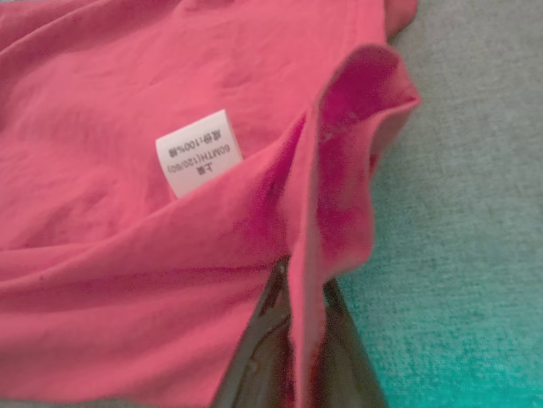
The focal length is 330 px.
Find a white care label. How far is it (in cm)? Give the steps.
Pixel: (197, 152)
Opposite edges: (163, 171), (234, 138)
Apparent size = √((234 - 163)² + (171 - 138)²) = 78 px
Real size ≈ 2.5 cm
Distance = focal length × real size / apparent size = 330 × 2.5 / 78 = 10.6 cm
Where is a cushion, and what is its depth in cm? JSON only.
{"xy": [505, 388], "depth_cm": 7.6}
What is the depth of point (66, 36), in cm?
17.7
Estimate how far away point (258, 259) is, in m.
0.099
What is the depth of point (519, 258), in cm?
8.5
